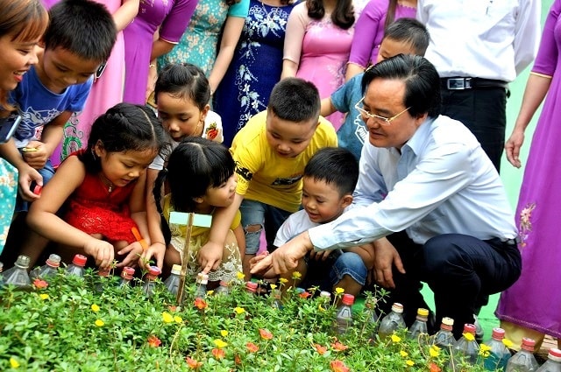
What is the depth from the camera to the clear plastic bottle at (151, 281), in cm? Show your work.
Edges: (156, 266), (146, 295)
True size across the line of sight ≈ 11.6 cm
Size in the image = √((156 - 146)² + (295 - 266)²) = 31 px
Focal length ≈ 780 px
Depth = focal length × true size / size in the image = 780 × 11.6 / 31 = 291.9 cm
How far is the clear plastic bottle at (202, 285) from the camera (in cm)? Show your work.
Edges: (202, 272), (198, 297)
True size across the line of sight ≈ 9.9 cm
Size in the image = √((202 - 198)² + (297 - 272)²) = 25 px
Depth = focal length × true size / size in the image = 780 × 9.9 / 25 = 308.9 cm
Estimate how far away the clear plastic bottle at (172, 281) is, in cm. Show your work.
Edges: (177, 264), (171, 293)
True size across the line of sight ≈ 11.7 cm
Size in the image = √((177 - 171)² + (293 - 264)²) = 30 px
Depth = focal length × true size / size in the image = 780 × 11.7 / 30 = 304.2 cm
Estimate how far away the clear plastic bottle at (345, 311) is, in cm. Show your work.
Edges: (347, 293), (341, 334)
True size across the line of sight ≈ 16.0 cm
Size in the image = √((347 - 341)² + (334 - 293)²) = 41 px
Depth = focal length × true size / size in the image = 780 × 16.0 / 41 = 304.4 cm
